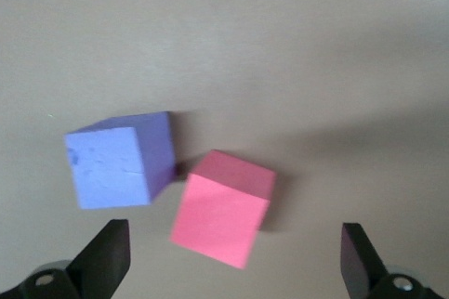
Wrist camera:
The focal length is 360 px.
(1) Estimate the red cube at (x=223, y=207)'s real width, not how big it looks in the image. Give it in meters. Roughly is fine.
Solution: 0.06 m
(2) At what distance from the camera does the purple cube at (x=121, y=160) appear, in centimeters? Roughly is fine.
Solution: 27 cm
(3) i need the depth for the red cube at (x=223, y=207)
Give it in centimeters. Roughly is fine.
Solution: 26 cm
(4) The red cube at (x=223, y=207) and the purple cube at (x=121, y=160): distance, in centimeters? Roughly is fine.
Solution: 8 cm
